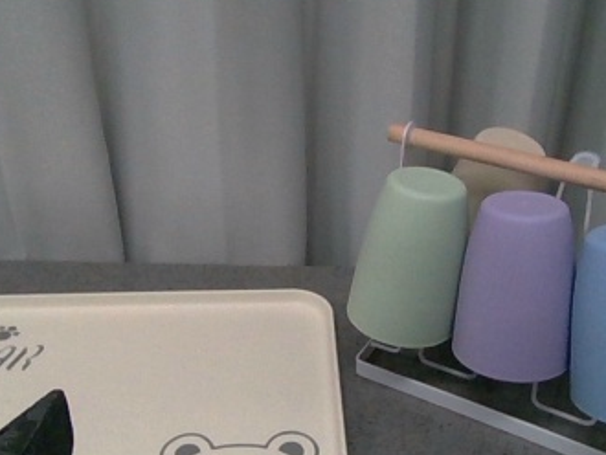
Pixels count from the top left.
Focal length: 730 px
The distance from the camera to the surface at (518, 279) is 44.6 centimeters.
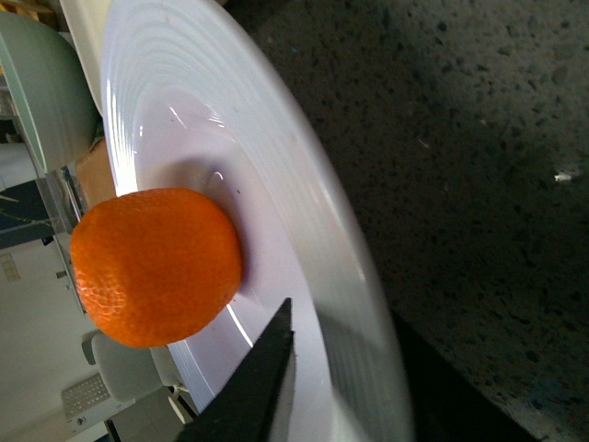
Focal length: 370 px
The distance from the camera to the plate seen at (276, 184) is 7.1 centimeters.
